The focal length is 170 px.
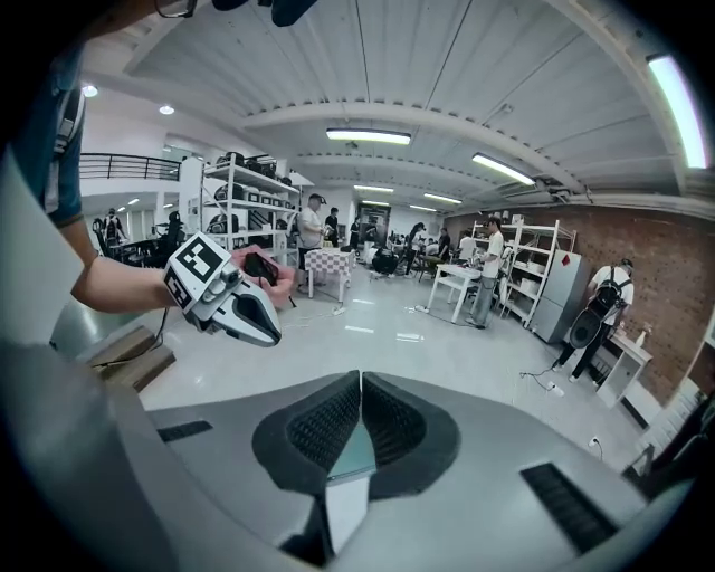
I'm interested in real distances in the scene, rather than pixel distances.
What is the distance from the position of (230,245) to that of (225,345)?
2009 millimetres

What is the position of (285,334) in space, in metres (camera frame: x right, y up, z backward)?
(-1.360, -0.873, -2.890)

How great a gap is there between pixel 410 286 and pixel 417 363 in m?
4.064

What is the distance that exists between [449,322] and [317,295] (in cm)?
358.0

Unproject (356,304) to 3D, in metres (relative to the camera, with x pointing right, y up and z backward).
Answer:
(-0.064, -0.452, -4.371)

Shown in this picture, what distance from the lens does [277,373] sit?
2051mm

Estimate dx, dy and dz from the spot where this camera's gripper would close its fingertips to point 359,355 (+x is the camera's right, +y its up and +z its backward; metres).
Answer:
(0.003, -1.049, -2.480)

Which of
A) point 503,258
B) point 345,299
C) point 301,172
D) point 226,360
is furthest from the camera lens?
point 301,172

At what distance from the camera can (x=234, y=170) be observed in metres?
2.443

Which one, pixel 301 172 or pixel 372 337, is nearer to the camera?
pixel 372 337

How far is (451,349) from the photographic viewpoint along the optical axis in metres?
2.876

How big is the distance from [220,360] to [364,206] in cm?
915.9

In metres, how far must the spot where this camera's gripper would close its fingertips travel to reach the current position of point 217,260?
0.352

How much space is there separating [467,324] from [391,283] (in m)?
3.223

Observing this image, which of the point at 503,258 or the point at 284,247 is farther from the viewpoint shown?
the point at 284,247

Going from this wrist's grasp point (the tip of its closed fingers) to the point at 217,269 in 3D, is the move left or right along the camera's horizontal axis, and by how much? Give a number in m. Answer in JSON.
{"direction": "left", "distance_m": 0.278}

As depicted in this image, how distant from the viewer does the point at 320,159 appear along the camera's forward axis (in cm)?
570.6

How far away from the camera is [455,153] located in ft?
12.985

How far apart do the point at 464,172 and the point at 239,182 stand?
24.678 ft

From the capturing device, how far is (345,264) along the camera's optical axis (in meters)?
4.003

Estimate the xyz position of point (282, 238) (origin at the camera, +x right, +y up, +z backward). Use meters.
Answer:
(-2.784, 1.756, -5.622)

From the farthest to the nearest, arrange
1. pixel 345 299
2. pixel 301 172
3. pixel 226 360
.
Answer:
pixel 301 172
pixel 345 299
pixel 226 360

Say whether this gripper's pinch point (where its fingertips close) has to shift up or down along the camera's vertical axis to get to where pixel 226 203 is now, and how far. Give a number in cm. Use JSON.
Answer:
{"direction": "up", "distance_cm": 181.7}

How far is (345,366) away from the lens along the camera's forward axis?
7.669 ft

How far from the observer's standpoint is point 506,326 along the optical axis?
3776 mm

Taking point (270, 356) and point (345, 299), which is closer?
point (270, 356)

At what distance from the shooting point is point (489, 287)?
3317 mm
